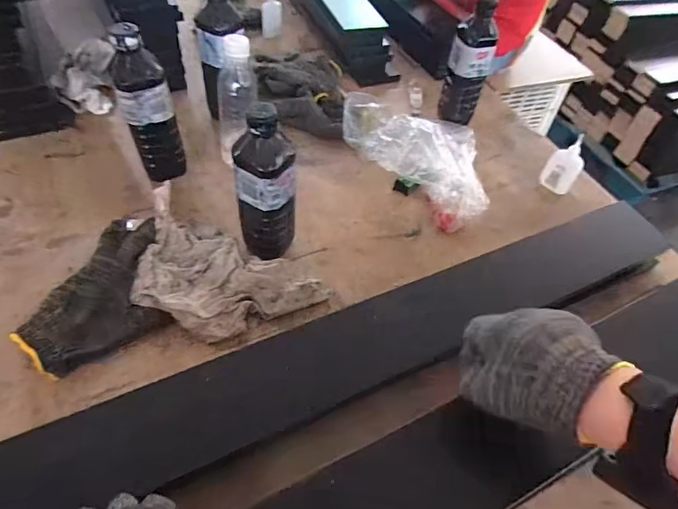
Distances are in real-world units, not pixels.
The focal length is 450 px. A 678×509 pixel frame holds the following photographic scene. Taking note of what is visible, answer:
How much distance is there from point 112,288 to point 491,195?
1.765ft

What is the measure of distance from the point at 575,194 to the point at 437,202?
0.261m

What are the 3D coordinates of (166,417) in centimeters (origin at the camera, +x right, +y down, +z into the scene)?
(-15.5, 14.6, 40.8)

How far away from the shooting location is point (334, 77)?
2.680ft

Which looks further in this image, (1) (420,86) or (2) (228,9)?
(1) (420,86)

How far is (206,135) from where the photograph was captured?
28.95 inches

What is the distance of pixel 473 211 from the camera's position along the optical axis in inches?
24.94

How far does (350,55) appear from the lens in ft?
2.779

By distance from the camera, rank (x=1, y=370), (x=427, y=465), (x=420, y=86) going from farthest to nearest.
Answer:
1. (x=420, y=86)
2. (x=1, y=370)
3. (x=427, y=465)

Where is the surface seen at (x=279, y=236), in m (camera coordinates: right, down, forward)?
(-0.072, -0.023, 0.552)

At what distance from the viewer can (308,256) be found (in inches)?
23.35

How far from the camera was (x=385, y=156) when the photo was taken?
674 mm

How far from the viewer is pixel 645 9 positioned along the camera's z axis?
1.992 metres

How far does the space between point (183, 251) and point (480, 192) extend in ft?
1.360

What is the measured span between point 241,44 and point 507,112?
1.661 feet

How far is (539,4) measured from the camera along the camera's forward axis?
1082 mm

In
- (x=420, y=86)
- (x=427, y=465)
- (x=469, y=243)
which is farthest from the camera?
(x=420, y=86)

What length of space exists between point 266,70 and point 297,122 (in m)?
0.136

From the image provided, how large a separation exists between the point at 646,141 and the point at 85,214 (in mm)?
1925

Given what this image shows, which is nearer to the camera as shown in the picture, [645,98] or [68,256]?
[68,256]

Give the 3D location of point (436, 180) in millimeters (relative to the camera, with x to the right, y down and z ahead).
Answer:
(137, -104, 621)

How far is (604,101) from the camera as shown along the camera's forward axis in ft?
5.857

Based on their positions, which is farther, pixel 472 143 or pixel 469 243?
pixel 472 143
